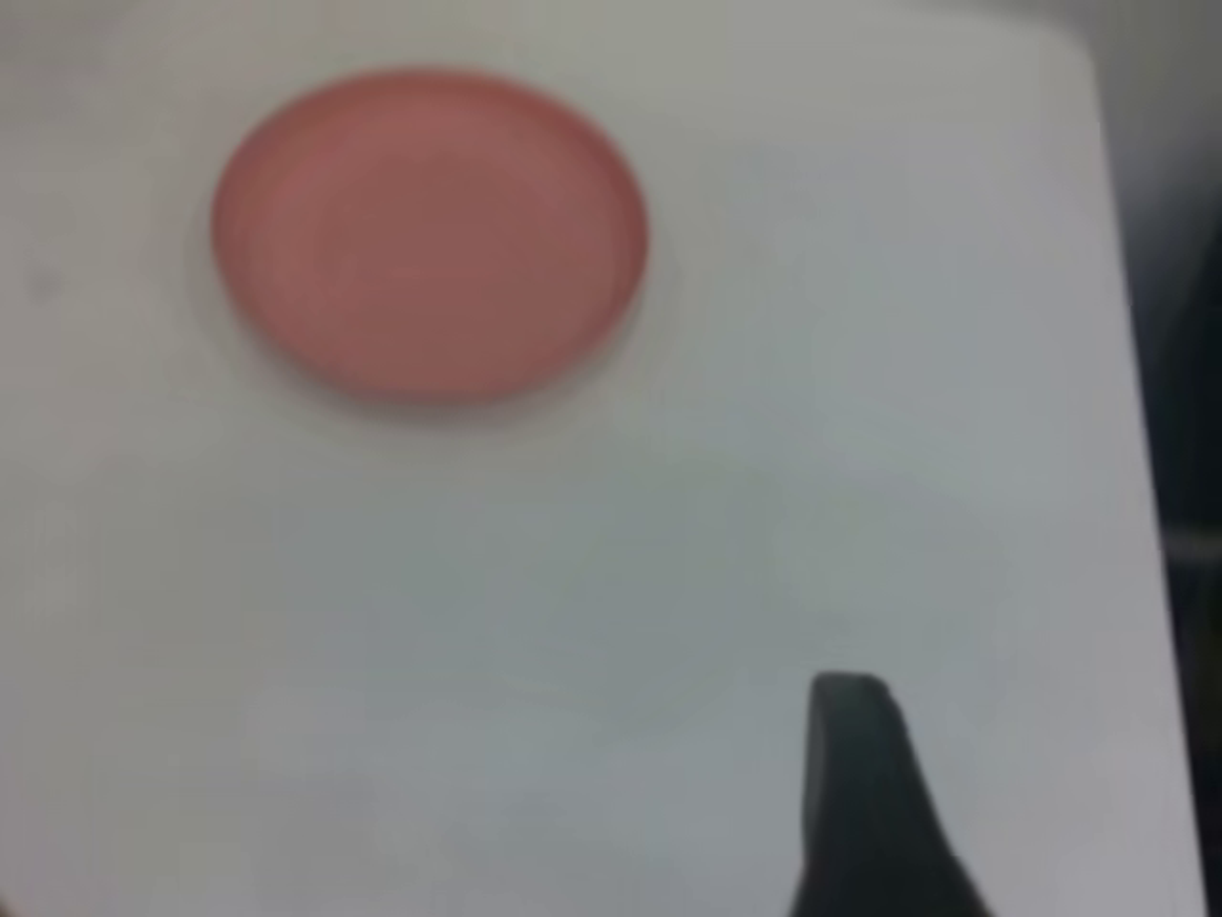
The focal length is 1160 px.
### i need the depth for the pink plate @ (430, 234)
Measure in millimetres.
around 566 mm

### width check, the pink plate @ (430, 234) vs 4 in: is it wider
yes

